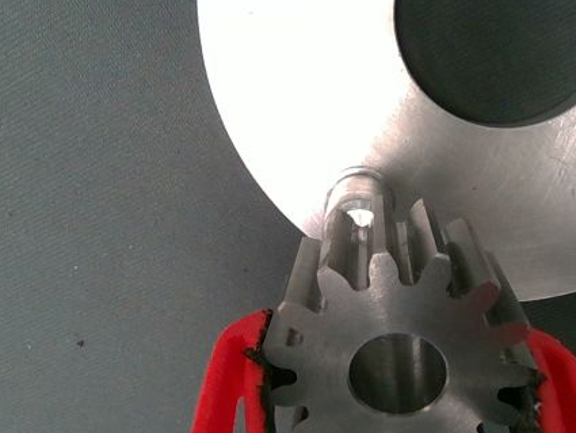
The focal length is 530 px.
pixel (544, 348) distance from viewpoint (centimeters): 7.9
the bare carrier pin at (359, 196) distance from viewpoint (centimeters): 10.8
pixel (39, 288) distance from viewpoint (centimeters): 15.0
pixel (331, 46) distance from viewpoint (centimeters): 11.4
